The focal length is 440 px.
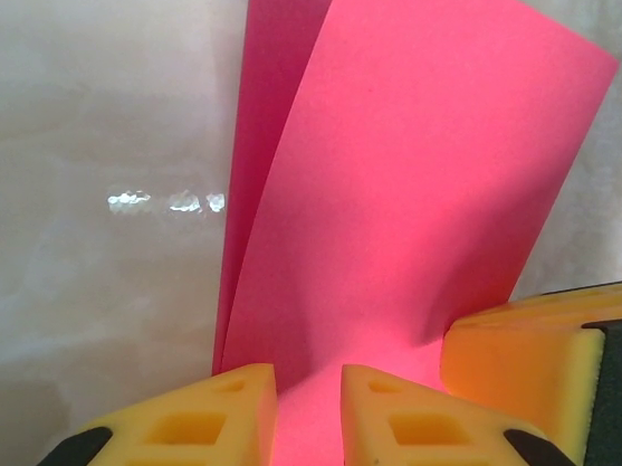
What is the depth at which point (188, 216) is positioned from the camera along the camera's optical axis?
0.080 meters

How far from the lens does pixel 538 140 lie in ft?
0.452

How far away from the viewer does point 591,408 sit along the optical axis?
0.066m

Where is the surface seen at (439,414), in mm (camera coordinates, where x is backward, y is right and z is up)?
(-71, 21, -29)

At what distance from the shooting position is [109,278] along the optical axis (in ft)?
0.242

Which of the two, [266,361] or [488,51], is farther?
[488,51]

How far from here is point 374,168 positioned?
0.329 ft

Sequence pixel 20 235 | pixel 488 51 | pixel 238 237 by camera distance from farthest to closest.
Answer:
pixel 488 51, pixel 238 237, pixel 20 235

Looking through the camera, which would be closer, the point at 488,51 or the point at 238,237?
the point at 238,237

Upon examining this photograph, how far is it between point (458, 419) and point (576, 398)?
18 mm

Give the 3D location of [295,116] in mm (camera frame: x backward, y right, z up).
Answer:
(-88, -3, 23)

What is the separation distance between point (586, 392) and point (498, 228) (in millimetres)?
73

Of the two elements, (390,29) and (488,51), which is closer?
(390,29)

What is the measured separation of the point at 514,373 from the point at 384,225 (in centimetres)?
4.1

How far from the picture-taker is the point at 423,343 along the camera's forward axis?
120 mm

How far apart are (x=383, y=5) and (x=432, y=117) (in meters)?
0.029

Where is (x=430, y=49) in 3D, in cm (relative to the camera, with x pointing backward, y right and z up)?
(-10.4, 2.8, 4.4)

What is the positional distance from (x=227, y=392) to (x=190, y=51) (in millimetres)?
60

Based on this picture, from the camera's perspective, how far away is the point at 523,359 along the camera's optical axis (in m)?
0.082

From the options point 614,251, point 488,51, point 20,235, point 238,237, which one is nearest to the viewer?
point 20,235

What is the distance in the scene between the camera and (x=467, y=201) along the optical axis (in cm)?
12.1

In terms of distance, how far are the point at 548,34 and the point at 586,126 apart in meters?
0.039

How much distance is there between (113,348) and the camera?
7.5cm
